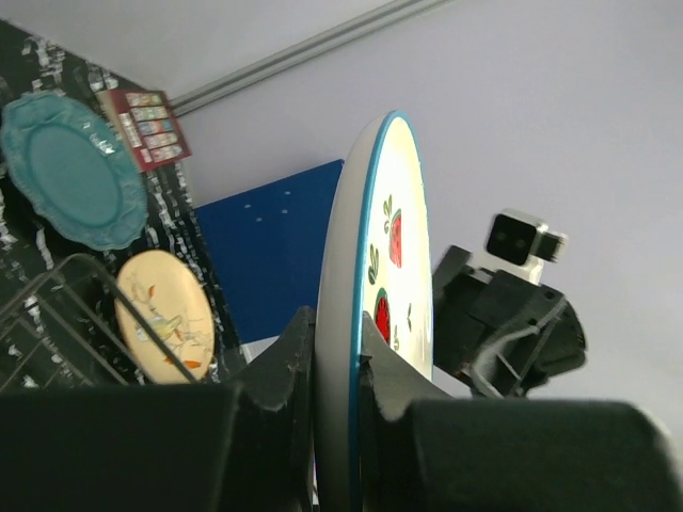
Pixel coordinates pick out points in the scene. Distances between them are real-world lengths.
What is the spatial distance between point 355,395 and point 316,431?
0.040 feet

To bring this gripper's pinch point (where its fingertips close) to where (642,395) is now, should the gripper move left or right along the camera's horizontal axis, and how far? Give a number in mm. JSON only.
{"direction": "right", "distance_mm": 27}

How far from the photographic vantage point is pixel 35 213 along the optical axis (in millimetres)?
456

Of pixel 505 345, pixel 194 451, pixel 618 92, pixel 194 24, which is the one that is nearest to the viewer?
pixel 194 451

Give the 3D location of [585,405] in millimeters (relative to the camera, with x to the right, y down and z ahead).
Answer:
(20, 12, 34)

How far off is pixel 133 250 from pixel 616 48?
874 millimetres

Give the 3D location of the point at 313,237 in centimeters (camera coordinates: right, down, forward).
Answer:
(-5.5, -4.2, 77.1)

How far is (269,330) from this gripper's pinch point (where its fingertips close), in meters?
0.678

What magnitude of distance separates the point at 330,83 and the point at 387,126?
28.84 inches

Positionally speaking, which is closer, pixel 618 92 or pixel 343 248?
pixel 343 248

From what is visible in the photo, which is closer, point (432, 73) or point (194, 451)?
point (194, 451)

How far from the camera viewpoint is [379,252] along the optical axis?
0.194 meters

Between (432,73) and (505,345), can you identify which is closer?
(505,345)

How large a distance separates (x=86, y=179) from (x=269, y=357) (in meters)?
0.561

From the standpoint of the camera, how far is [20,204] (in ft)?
1.452

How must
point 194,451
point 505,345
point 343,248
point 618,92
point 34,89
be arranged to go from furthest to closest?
1. point 618,92
2. point 34,89
3. point 505,345
4. point 343,248
5. point 194,451

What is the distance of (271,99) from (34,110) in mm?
449

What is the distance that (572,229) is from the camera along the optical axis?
2.540ft

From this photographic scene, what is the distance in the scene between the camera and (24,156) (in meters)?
0.452

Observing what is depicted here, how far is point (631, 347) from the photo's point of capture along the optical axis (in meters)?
0.780

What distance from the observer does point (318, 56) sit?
81.5 cm

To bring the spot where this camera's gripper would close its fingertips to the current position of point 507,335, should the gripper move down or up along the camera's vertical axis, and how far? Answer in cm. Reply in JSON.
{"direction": "down", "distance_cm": 3.4}

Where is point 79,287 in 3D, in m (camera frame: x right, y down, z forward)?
(-0.309, 0.032, 0.483)

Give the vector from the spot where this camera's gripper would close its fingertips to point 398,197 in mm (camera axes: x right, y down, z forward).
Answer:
(31, -52, 73)

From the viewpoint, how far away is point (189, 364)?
609 millimetres

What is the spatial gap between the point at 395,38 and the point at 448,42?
0.100m

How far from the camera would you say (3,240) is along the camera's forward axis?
0.412 m
